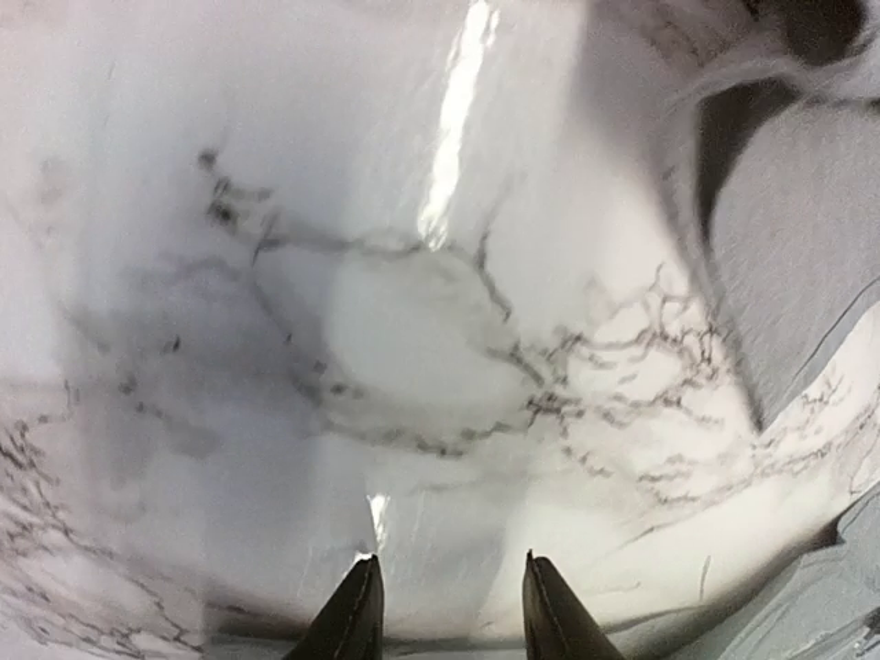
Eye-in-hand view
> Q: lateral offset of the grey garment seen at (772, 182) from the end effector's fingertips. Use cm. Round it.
Right by 8 cm.
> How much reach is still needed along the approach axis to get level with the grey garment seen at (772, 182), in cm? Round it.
Around 4 cm.
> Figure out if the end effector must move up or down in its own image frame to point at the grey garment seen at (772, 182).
Up.
